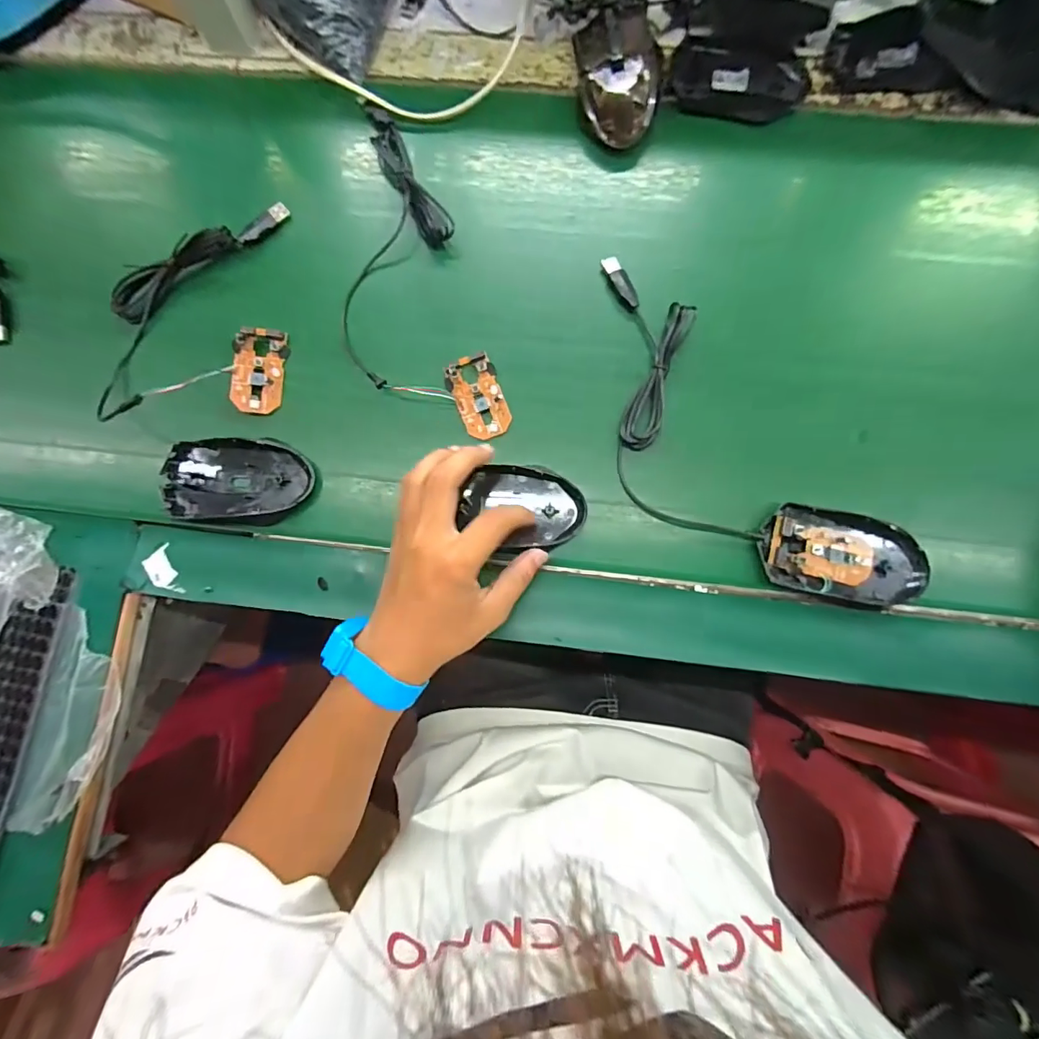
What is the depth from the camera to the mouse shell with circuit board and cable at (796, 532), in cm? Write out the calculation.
Edge pixels: (599, 264), (917, 598)
Actual size parallel to the image plane ≈ 33.7 cm
Size in pixels = √((917 − 599)² + (598 − 264)²) = 461 px
Focal length ≈ 490 px
Depth = focal length × actual size / size in pixels = 490 × 33.7 / 461 = 35.8 cm
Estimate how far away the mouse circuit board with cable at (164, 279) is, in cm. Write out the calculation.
Edge pixels: (277, 202), (99, 421)
Actual size parallel to the image plane ≈ 22.5 cm
Size in pixels = √((277 − 99)² + (421 − 202)²) = 282 px
Depth = focal length × actual size / size in pixels = 490 × 22.5 / 282 = 39.1 cm
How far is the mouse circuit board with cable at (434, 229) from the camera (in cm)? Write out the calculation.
Edge pixels: (371, 105), (473, 438)
Actual size parallel to the image plane ≈ 27.6 cm
Size in pixels = √((473 − 371)² + (438 − 105)²) = 348 px
Depth = focal length × actual size / size in pixels = 490 × 27.6 / 348 = 38.9 cm
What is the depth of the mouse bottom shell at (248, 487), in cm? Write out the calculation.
Edge pixels: (160, 476), (317, 482)
Actual size parallel to the image plane ≈ 12.0 cm
Size in pixels = √((317 − 160)² + (482 − 476)²) = 157 px
Depth = focal length × actual size / size in pixels = 490 × 12.0 / 157 = 37.5 cm
